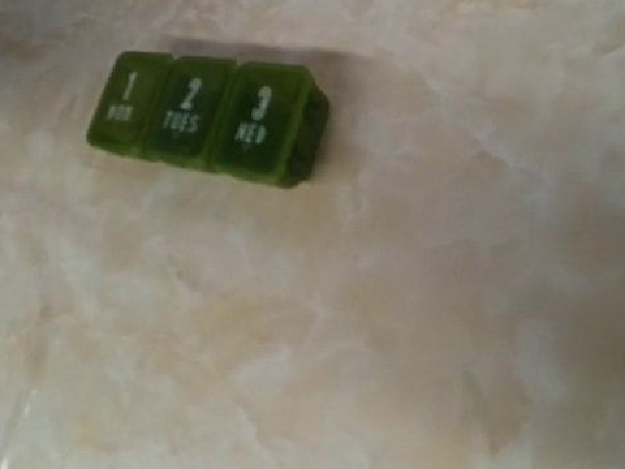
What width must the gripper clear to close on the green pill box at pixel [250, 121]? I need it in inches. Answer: 1.6 inches.
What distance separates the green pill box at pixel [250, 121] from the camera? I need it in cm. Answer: 21.7 centimetres.
